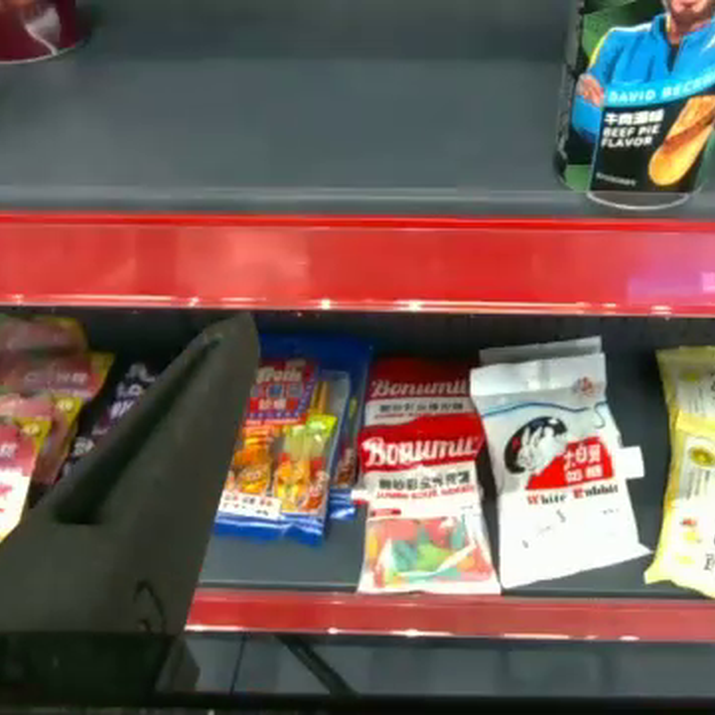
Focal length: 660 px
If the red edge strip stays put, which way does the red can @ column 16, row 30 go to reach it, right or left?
right
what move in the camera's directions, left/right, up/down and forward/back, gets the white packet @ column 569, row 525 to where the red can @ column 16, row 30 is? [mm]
left 346 millimeters, then up 332 millimeters, then back 236 millimeters
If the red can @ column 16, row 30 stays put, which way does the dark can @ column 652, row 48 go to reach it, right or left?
left
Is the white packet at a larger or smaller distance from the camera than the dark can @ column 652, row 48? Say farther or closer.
farther
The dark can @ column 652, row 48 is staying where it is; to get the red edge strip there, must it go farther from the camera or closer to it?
closer
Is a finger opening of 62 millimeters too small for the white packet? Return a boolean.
true
